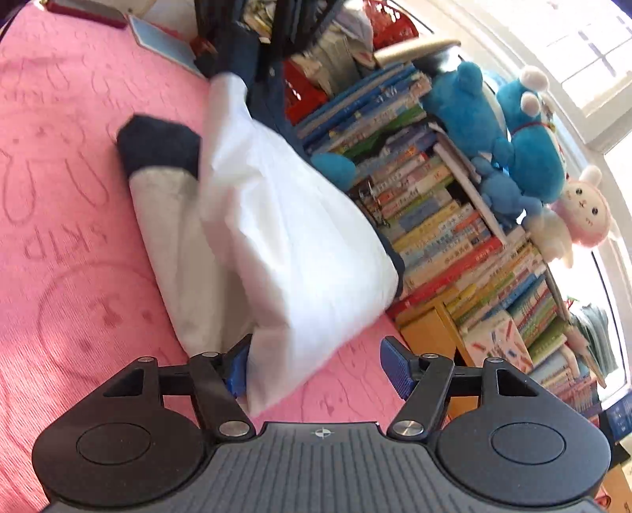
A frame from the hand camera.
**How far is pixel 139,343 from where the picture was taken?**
It's about 131 mm away.

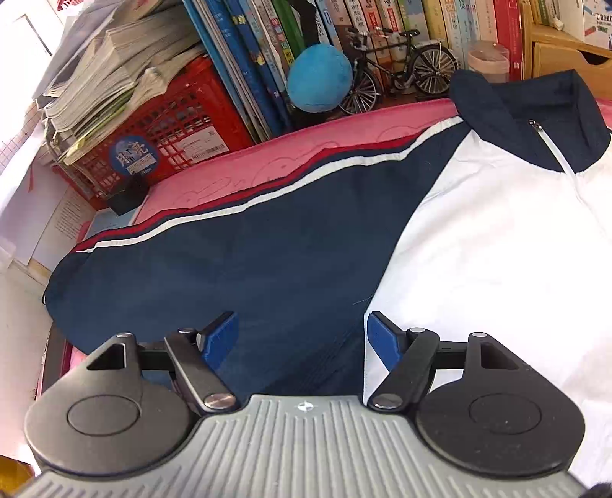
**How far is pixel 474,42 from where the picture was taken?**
It's about 229 mm away.

